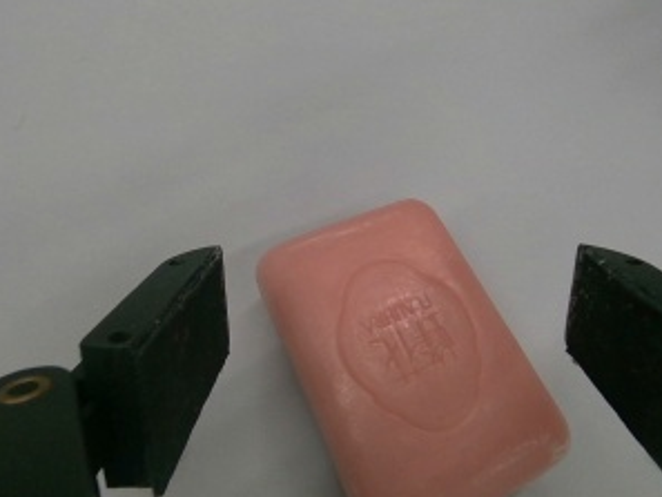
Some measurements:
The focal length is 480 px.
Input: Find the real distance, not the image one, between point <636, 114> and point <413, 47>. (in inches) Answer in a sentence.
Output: The 3D distance between point <636, 114> and point <413, 47> comes to 3.7 inches.
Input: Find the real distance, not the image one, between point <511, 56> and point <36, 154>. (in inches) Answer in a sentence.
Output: The 3D distance between point <511, 56> and point <36, 154> comes to 7.4 inches.
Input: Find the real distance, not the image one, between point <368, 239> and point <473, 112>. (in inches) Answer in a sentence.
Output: The 3D distance between point <368, 239> and point <473, 112> comes to 3.5 inches.
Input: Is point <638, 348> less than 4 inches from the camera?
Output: Yes.
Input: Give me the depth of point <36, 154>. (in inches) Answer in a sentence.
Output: The depth of point <36, 154> is 6.6 inches.
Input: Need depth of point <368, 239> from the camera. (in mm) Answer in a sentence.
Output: Relative to the camera, point <368, 239> sits at a depth of 128 millimeters.
